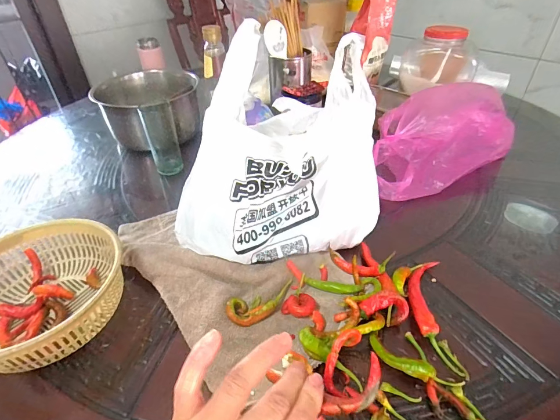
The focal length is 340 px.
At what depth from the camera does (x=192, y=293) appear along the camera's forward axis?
42.1cm

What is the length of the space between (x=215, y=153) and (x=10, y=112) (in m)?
2.147

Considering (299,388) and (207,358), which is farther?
(299,388)

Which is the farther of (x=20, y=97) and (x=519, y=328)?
(x=20, y=97)

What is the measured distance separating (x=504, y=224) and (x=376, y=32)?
1.995 ft

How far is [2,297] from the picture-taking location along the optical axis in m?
0.441

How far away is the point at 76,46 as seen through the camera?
166.0cm

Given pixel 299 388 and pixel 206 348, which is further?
pixel 299 388

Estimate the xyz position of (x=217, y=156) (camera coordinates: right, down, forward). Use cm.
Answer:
(-7.2, -6.2, 39.0)

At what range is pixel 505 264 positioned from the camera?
1.554 feet

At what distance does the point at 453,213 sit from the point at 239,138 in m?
0.390

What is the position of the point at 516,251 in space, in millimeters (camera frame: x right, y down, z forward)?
(347, 61, 492)

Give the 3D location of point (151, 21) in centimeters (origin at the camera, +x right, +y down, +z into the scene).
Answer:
(-72.8, -106.3, 189.3)

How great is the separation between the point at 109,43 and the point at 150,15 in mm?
276

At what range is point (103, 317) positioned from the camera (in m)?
0.393

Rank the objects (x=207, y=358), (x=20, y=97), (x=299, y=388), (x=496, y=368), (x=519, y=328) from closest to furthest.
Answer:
(x=207, y=358), (x=299, y=388), (x=496, y=368), (x=519, y=328), (x=20, y=97)

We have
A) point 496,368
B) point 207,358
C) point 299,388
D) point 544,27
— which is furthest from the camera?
point 544,27

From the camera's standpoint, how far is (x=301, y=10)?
3.050 ft

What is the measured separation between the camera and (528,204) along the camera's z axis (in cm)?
58.1

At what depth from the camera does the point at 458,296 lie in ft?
1.447

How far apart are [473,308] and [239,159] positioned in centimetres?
34.7

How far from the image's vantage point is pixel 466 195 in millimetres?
601

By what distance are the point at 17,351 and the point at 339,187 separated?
1.324 ft
